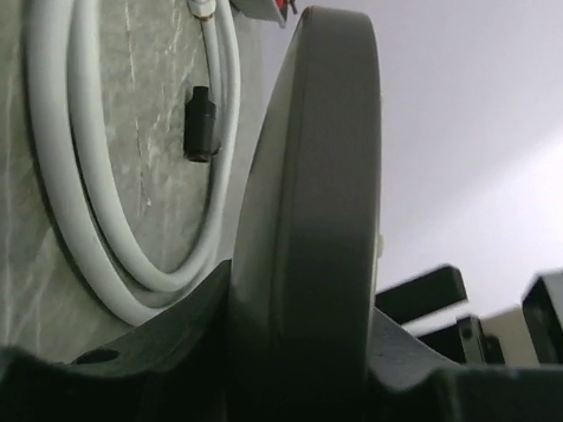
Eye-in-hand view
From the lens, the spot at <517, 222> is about 94 centimetres away.
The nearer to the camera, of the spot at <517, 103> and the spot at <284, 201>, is the spot at <284, 201>.
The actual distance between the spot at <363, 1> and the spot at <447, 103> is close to 25 centimetres.
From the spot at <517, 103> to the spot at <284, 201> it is 96 centimetres.
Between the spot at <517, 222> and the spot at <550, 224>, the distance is 7 centimetres.
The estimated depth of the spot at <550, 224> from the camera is 94 centimetres.
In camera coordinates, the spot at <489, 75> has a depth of 88 centimetres.
